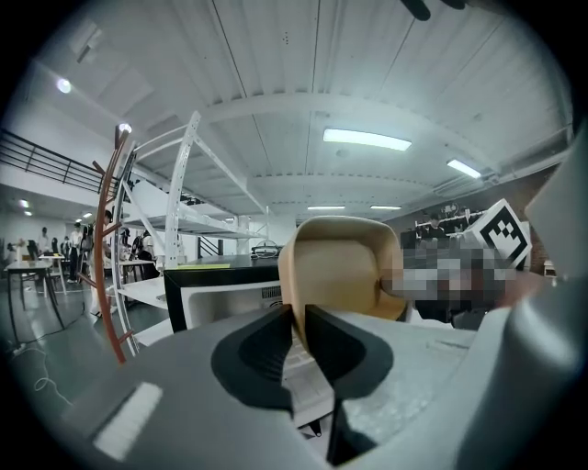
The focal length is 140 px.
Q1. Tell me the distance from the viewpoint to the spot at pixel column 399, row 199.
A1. The camera is 3.88 m from the spot at pixel column 399, row 199.

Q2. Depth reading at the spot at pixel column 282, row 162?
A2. It's about 2.52 m away.

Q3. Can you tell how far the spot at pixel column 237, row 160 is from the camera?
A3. That's 2.17 m.

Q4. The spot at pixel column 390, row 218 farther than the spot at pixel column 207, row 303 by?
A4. Just about 4.27 m.

